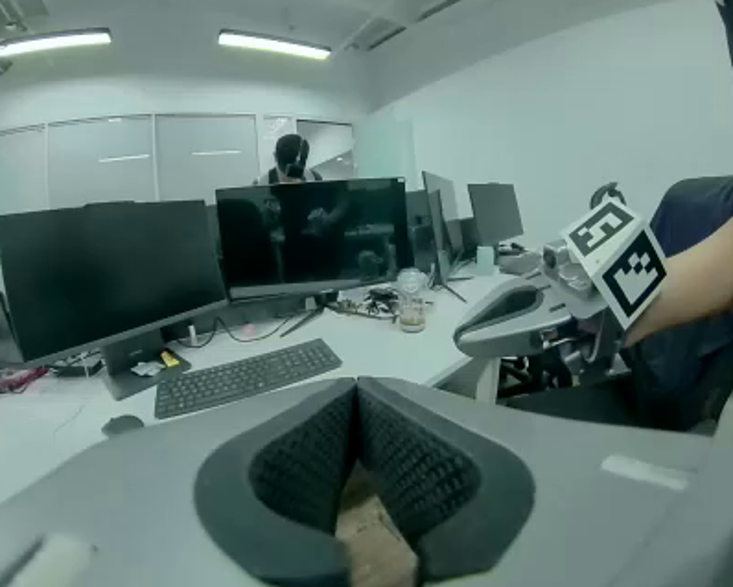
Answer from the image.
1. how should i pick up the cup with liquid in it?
grip it gently and keep it upright
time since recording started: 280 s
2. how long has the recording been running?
280 seconds
3. Find the distance between pixel [267, 57] and the camera. A rough figure will do.
2.6 m.
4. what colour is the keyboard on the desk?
the keyboard is black.
5. How far away does the keyboard at [247, 378] sit from the point where this was shot? A rough figure will do.
0.6 m.
6. Could you work out the distance between pixel [210, 32] and the keyboard at [247, 378]? A rough figure will do.
3.8 m.
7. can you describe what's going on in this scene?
it's an office with several monitors on a pale desk, plus a keyboard, a mouse and some cables. a gripper is in the foreground, and an arm on the right is next to another device with black and white square markers. another person is visible behind the monitors.
8. what's the real distance pixel [361, 43] to pixel [302, 148]
A rough figure will do.
3.4 m.
